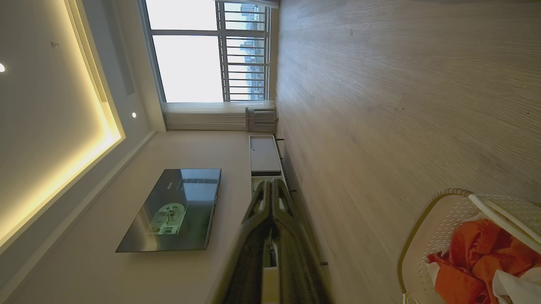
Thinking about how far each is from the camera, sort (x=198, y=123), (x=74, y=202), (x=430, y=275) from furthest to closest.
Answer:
(x=198, y=123) → (x=74, y=202) → (x=430, y=275)

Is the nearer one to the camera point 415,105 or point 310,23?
point 415,105

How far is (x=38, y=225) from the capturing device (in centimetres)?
198.0

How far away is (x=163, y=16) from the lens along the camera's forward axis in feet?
12.788

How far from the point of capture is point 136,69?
12.833 ft

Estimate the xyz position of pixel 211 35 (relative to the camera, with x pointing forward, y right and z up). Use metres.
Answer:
(3.990, -1.114, 2.235)

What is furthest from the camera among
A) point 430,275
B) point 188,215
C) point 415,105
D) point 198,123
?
point 198,123

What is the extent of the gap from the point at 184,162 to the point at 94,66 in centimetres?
192.0

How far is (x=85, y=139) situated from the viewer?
2908mm

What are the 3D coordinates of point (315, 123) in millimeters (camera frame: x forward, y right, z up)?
(1590, 348, 215)

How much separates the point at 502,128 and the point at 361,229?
2.305 ft

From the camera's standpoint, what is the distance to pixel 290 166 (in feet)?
8.787

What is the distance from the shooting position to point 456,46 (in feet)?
1.576

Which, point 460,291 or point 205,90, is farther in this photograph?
point 205,90

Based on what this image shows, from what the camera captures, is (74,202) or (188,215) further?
(74,202)

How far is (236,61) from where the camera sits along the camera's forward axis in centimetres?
406.4

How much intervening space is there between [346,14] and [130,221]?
2.569 metres

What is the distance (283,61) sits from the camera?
9.661ft

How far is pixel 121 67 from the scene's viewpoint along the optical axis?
144.21 inches

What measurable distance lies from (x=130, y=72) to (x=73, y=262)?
3394mm

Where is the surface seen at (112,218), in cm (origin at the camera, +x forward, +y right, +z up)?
(220.0, -168.5, -71.2)

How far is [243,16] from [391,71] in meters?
3.850

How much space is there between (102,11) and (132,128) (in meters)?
1.940
